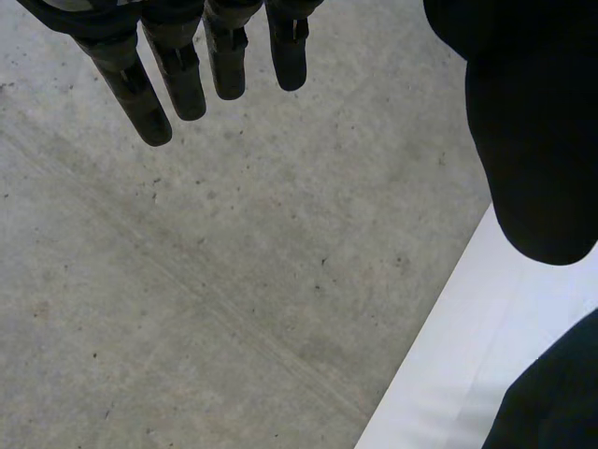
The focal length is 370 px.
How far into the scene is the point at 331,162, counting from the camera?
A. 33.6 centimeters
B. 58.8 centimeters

B

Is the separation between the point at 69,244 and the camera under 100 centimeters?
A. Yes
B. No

A

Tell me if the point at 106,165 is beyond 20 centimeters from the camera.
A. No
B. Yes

B

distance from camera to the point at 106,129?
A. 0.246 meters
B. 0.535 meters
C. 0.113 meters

B

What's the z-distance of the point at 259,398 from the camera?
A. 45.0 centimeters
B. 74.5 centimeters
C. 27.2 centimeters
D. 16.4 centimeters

A

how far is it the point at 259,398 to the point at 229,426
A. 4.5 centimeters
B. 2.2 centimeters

A

